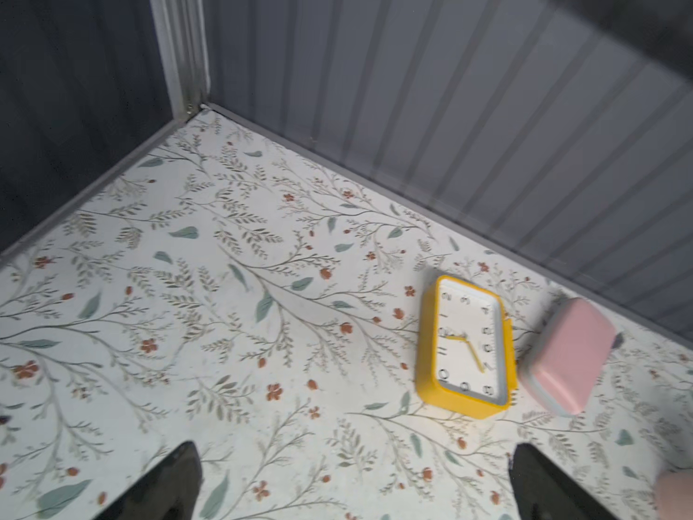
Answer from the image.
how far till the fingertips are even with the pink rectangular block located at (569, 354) Roughly 24.9 centimeters
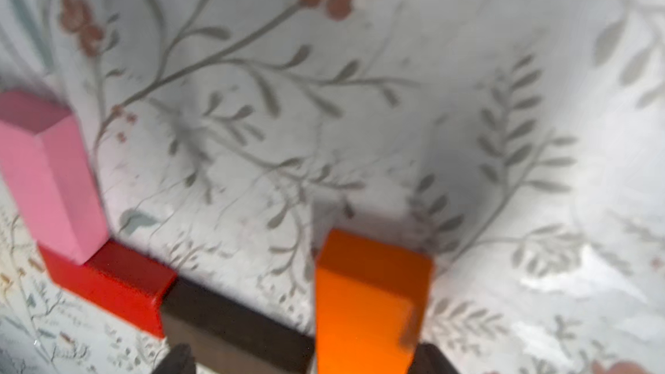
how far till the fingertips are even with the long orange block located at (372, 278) Roughly 1.2 centimeters
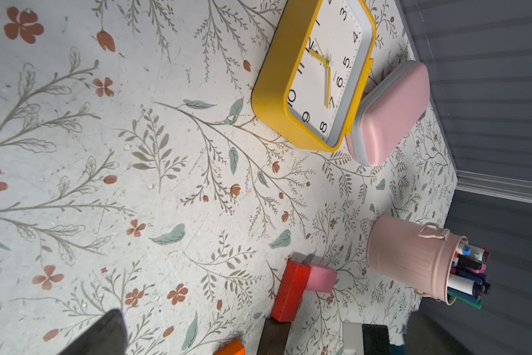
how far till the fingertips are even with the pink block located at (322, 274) Roughly 19.0 centimeters
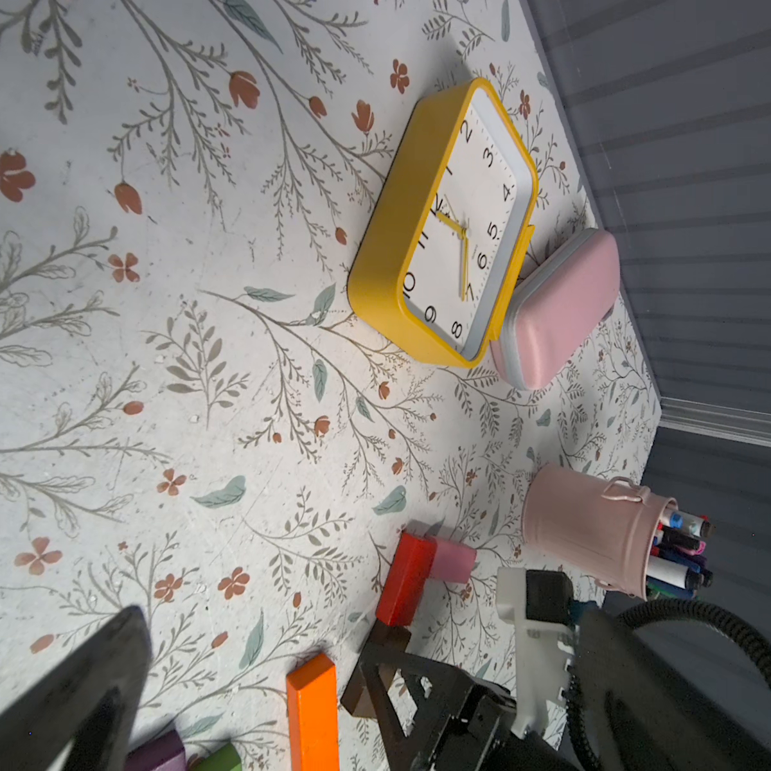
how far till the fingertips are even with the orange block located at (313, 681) Roughly 9.7 centimeters
